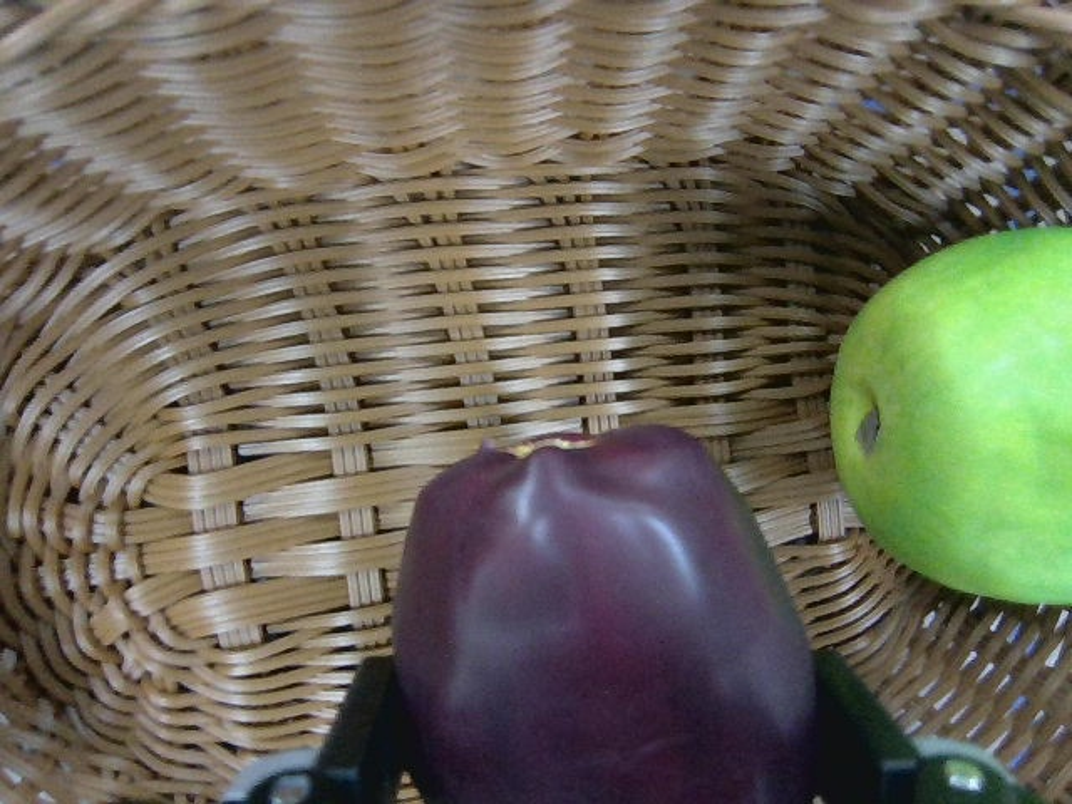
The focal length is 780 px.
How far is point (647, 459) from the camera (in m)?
0.149
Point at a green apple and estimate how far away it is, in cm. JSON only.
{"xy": [963, 419], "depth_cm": 15.5}
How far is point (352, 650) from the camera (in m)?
0.203
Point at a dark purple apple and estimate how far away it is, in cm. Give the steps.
Pixel: (602, 620)
Endpoints: (394, 614), (796, 614)
Apparent span = 796 - 394 = 402 px
True span ≈ 7.5 cm
Depth = focal length × true span / apparent span = 780 × 7.5 / 402 = 14.6 cm
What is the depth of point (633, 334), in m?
0.207
